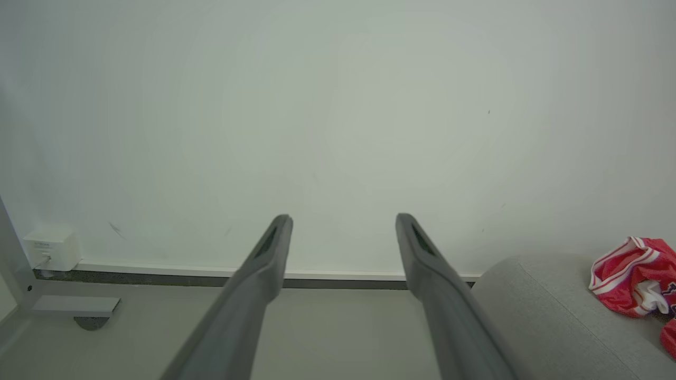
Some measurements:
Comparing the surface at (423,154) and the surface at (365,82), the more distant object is the surface at (423,154).
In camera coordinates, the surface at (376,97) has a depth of 57.8 centimeters.
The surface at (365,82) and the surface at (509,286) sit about 53.7 centimeters from each other.
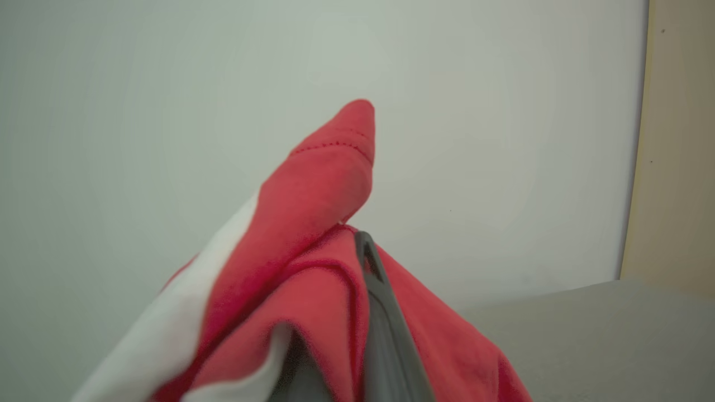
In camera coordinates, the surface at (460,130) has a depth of 73.6 centimeters.
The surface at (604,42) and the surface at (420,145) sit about 62.8 centimeters from each other.
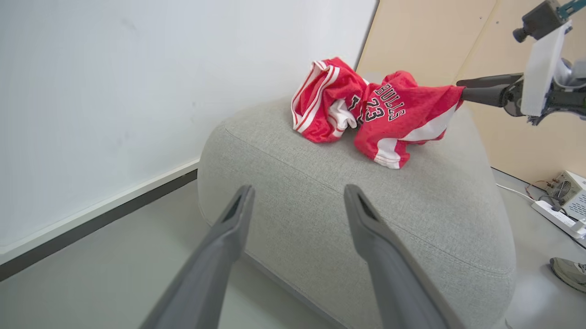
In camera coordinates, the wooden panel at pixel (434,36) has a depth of 102.4 centimeters.
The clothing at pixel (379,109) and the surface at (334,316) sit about 35.3 centimeters from each other.
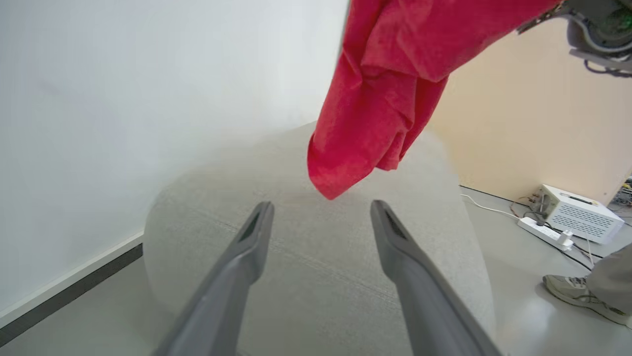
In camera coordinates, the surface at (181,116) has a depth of 62.7 centimeters.
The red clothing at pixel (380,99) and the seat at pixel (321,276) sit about 21.7 centimeters from each other.
